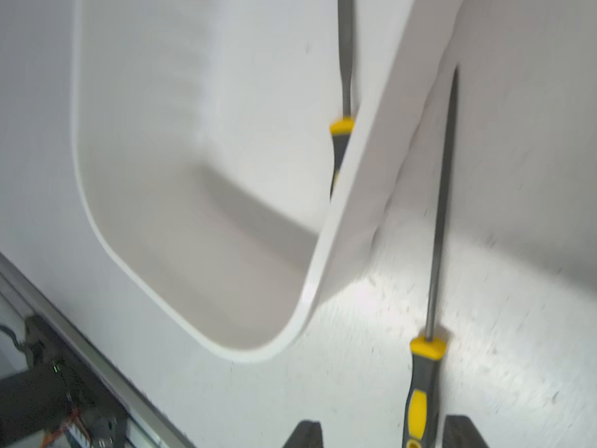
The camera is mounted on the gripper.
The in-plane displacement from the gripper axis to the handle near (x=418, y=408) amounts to 0.035 m right and 0.062 m down.
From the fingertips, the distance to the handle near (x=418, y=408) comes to 0.089 m.
